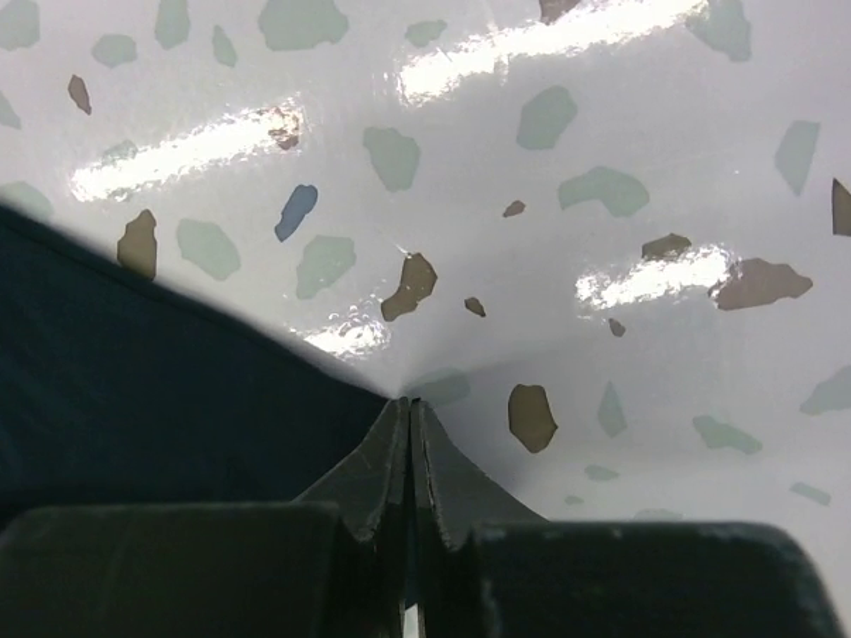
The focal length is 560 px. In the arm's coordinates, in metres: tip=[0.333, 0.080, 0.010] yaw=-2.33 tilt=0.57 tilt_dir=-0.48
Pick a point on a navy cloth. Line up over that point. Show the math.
Navy cloth: pixel (103, 388)
Where the gripper would land: (411, 410)
Error right in the picture ≈ -0.090 m
Error up in the picture ≈ 0.002 m
Picture right, in the arm's axes = (cos(yaw), sin(yaw)) = (cos(-2.33), sin(-2.33)) = (-0.688, -0.725)
Picture up, in the arm's axes = (-sin(yaw), cos(yaw)) = (0.725, -0.688)
Move = error right · picture right + error up · picture up = -0.090 · (-0.688, -0.725) + 0.002 · (0.725, -0.688) = (0.063, 0.064) m
New position = tip + move = (0.333, 0.080) + (0.063, 0.064) = (0.396, 0.144) m
Length of the move = √(0.063² + 0.064²) = 0.090 m
Lined up to begin with (within 0.02 m)? 0.090 ≥ 0.02, so no
